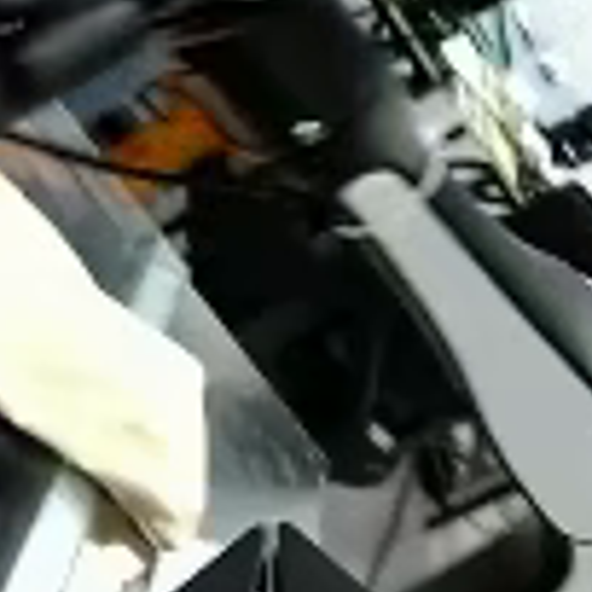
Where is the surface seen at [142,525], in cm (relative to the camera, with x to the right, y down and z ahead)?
(-10.5, 15.8, 94.9)

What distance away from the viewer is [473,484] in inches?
153.05

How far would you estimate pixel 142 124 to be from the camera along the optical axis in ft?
8.398

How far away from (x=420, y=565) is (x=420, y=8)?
155.9 cm

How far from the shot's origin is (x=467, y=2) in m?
2.470

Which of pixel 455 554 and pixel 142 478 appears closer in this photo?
pixel 142 478

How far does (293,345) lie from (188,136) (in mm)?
635

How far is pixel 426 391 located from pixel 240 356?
0.846 metres

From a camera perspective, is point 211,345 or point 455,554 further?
point 455,554

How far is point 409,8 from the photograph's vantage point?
245.8 cm

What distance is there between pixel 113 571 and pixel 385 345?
3.743 ft

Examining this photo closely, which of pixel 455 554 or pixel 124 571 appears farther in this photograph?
pixel 455 554

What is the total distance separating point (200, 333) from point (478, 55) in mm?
1841

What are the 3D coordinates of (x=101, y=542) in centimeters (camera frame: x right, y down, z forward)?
(-12.7, 16.2, 90.5)

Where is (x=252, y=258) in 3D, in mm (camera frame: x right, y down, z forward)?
(-65, -56, 2091)

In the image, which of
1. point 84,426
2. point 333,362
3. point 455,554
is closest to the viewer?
point 84,426

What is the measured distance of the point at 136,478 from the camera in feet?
3.033

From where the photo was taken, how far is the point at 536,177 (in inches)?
111.85

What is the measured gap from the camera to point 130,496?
929 millimetres

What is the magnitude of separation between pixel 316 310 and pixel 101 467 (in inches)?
43.62

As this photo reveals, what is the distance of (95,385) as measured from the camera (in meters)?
0.904

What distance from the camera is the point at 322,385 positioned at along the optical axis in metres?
2.060

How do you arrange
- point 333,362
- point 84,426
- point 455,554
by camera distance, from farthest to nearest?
point 455,554 → point 333,362 → point 84,426
